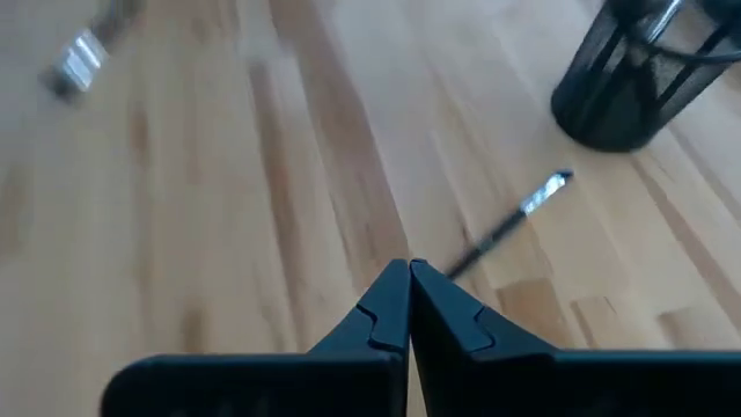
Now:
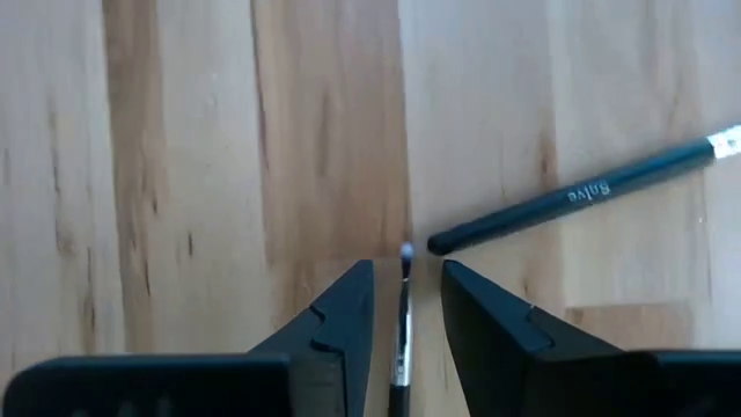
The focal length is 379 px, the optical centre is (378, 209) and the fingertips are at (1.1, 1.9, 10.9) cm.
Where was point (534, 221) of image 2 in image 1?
[468, 261]
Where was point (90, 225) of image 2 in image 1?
[275, 297]
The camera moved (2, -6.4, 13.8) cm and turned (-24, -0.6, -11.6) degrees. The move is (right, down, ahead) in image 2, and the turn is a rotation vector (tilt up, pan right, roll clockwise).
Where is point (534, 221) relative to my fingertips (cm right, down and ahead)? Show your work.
In image 1: (468, 261)
Lens distortion: small
Corrected for the turn = (468, 261) rotated by (24, 0.6, 11.6) degrees = (478, 118)
Disparity in y = 118 - 221 = -103 px
Pixels from centre = 118 - 209 = -91 px
Depth = (focal length * move down - pixels from centre * move ahead) / disparity = (379 * (-6.4) - (-91) * 13.8) / (-103) = (-2425.6 - (-1255.8)) / (-103) = -1169.8 / (-103) = 11.4 cm
Right of the camera = (x - centre x) * depth / focal length = (534 - 378) * 11.4 / 379 = 4.7 cm
Down from the camera = (y - centre y) * depth / focal length = (221 - 209) * 11.4 / 379 = 0.4 cm
From the fingertips = (right, down, depth) - fingertips = (4.7, 0.4, 11.4) - (1.1, 1.9, 10.9) = (3.6, -1.5, 0.5) cm
Between the fingers? maybe
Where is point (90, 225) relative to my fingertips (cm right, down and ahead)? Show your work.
In image 1: (275, 297)
Lens distortion: small
Corrected for the turn = (275, 297) rotated by (24, 0.6, 11.6) degrees = (280, 115)
Disparity in x = 280 - 90 = 190 px
Pixels from centre = 280 - 378 = -98 px
Depth = (focal length * move right - pixels from centre * move ahead) / disparity = (379 * 2 - (-98) * 13.8) / 190 = (758 - (-1352.4)) / 190 = 2110.4 / 190 = 11.1 cm
Right of the camera = (x - centre x) * depth / focal length = (90 - 378) * 11.1 / 379 = -8.4 cm
Down from the camera = (y - centre y) * depth / focal length = (225 - 209) * 11.1 / 379 = 0.5 cm
From the fingertips = (right, down, depth) - fingertips = (-8.4, 0.5, 11.1) - (1.1, 1.9, 10.9) = (-9.5, -1.4, 0.2) cm
Between the fingers? no
